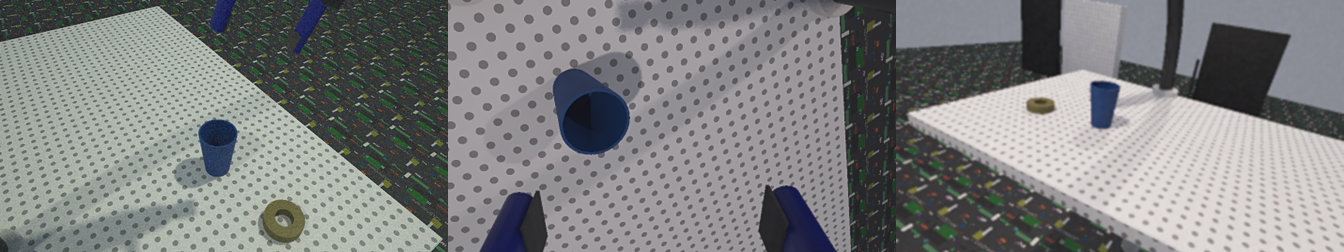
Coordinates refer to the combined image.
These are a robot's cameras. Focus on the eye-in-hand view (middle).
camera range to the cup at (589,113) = 42.4 cm
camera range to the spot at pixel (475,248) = 46.2 cm
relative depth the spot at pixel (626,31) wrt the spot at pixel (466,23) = 7.6 cm
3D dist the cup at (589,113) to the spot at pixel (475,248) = 23.7 cm
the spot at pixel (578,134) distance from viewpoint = 38.5 cm
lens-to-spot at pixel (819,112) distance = 63.9 cm
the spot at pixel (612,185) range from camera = 51.6 cm
